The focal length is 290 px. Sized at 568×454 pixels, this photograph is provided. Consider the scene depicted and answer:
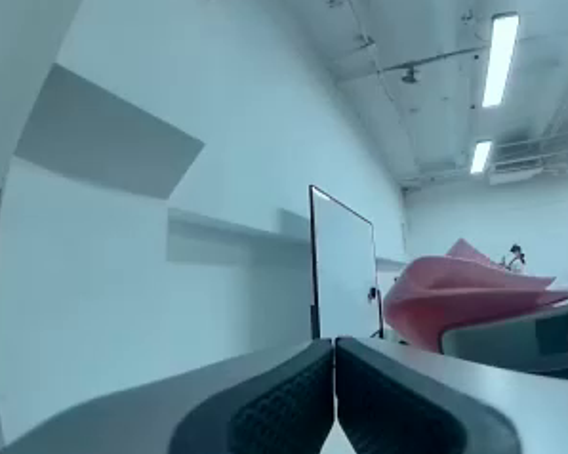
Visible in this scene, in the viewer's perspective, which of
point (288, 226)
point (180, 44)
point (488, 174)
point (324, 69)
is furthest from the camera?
point (488, 174)

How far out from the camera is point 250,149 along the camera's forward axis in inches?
48.71

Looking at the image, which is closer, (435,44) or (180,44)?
(180,44)

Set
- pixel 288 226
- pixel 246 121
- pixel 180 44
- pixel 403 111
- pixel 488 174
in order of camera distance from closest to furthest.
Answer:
pixel 180 44 → pixel 246 121 → pixel 288 226 → pixel 403 111 → pixel 488 174

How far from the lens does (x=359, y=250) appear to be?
192.1cm

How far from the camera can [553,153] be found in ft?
12.033

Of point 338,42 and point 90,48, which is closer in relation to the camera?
point 90,48

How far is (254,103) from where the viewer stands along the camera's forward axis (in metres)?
1.302

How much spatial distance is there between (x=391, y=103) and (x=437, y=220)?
297.7cm

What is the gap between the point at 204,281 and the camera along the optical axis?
1.139m

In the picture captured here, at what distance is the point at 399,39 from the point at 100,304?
2.720 metres

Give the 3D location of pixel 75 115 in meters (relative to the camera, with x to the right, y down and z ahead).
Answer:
(-0.423, -0.213, 0.498)

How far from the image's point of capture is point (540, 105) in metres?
2.844

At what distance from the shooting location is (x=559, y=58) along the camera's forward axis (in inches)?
78.33

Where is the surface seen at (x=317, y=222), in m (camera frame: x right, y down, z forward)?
(0.159, -0.022, 1.372)

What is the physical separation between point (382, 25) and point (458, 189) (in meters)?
3.995

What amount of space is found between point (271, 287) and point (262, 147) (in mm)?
720

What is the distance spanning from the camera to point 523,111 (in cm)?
302.8

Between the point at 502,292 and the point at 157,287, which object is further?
the point at 157,287

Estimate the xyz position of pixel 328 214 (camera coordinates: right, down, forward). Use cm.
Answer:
(23.9, -6.6, 152.5)

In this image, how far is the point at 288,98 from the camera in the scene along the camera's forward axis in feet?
5.348

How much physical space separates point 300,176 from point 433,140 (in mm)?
3288

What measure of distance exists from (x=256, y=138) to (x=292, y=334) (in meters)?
1.104
